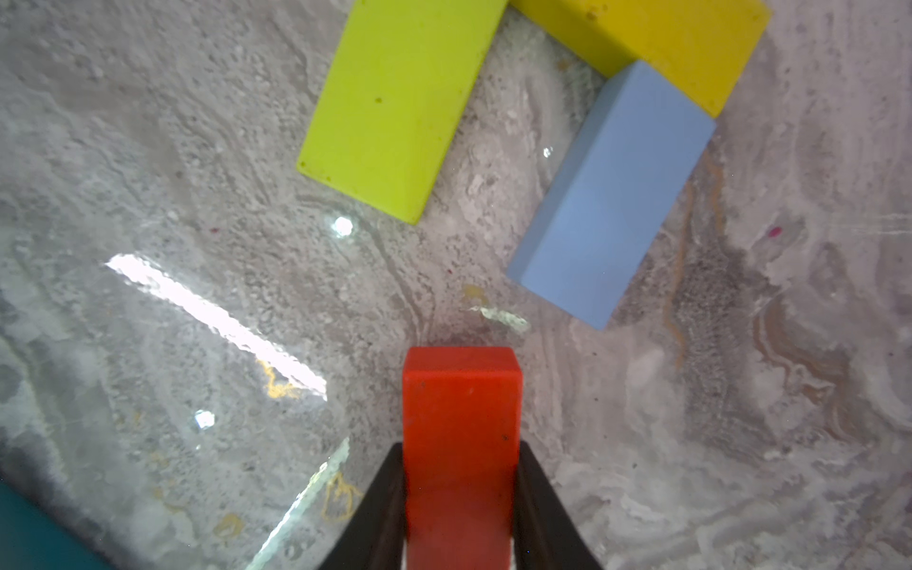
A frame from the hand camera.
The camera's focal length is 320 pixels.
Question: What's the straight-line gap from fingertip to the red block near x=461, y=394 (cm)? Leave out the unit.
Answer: 3.1

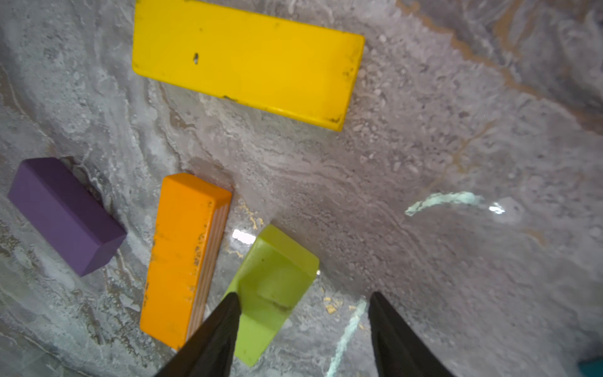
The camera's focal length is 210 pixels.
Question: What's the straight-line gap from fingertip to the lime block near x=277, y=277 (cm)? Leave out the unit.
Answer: 1.7

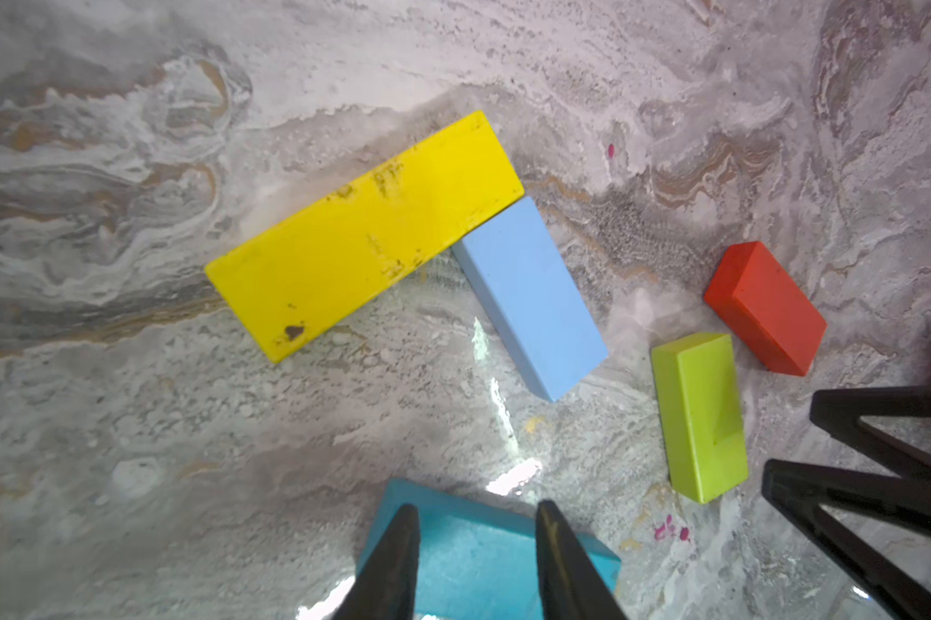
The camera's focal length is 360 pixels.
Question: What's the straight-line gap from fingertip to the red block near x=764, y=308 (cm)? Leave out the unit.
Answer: 15.0

